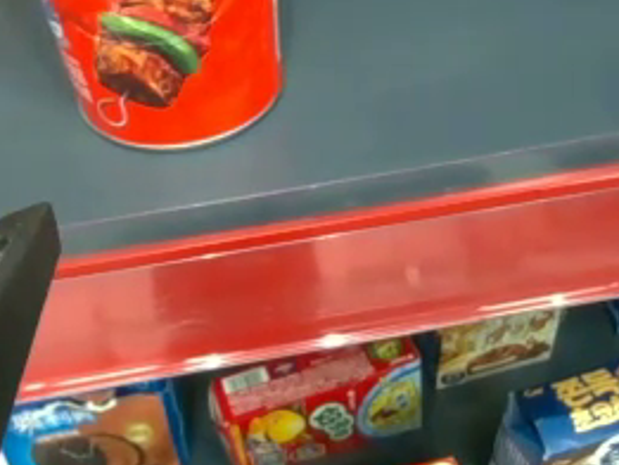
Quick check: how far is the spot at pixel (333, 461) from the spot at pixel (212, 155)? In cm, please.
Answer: The distance is about 40.1 cm.
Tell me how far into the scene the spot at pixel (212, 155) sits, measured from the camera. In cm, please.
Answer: The spot at pixel (212, 155) sits about 23.6 cm away.
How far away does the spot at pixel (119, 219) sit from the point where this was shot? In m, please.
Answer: 0.219 m or so.
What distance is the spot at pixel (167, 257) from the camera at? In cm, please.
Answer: Maybe 20.7 cm.
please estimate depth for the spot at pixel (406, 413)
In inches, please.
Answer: About 22.6 in from the camera.
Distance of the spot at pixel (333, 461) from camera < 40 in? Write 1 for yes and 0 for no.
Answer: 1
